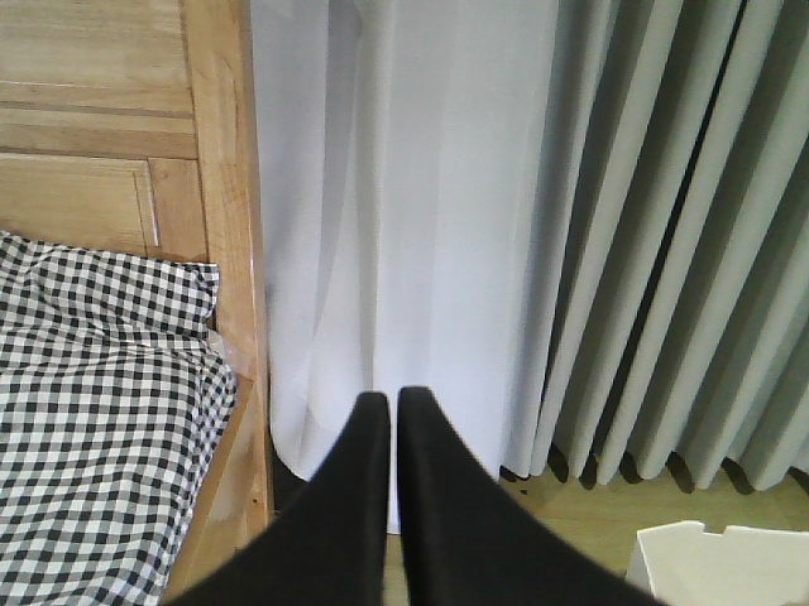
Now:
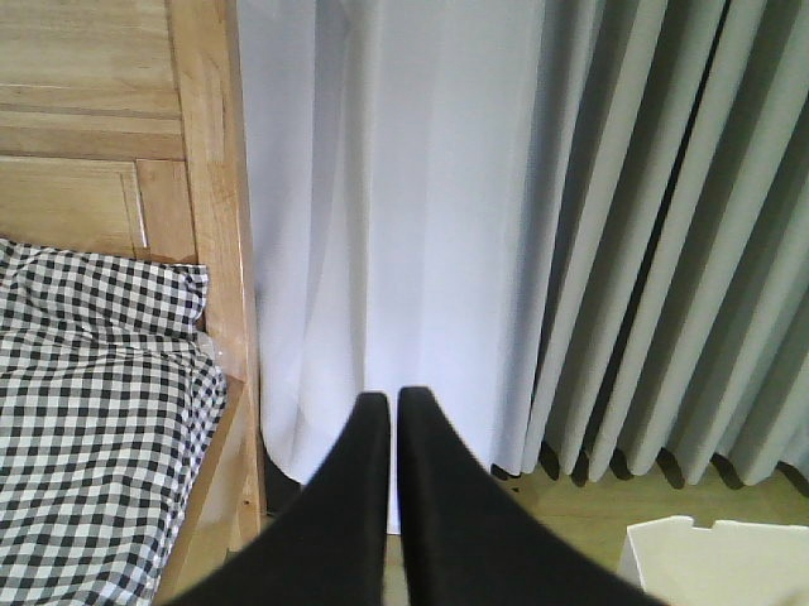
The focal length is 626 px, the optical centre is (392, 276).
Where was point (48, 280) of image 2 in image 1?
[61, 278]
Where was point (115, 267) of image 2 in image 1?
[127, 264]
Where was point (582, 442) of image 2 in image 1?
[591, 445]
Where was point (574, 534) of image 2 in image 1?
[582, 538]
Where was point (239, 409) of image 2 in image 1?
[248, 408]
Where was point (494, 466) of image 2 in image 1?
[503, 468]
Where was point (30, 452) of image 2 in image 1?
[42, 448]
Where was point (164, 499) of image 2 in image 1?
[174, 496]
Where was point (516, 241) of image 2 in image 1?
[527, 243]
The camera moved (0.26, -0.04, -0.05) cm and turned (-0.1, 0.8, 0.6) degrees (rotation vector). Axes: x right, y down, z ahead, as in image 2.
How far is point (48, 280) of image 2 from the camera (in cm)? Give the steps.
In image 1: (61, 278)
Lens distortion: small
Corrected for the turn = (61, 278) rotated by (0.1, -0.8, -0.6) degrees = (50, 280)
Disparity in x = 50 − 48 = 2 px, too small to triangulate
Depth by eye ≈ 81.0 cm
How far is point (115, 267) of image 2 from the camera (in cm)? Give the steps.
In image 1: (127, 264)
Lens distortion: small
Corrected for the turn = (127, 264) rotated by (0.1, -0.8, -0.6) degrees = (117, 266)
Disparity in x = 117 − 115 = 2 px, too small to triangulate
Depth by eye ≈ 84.0 cm
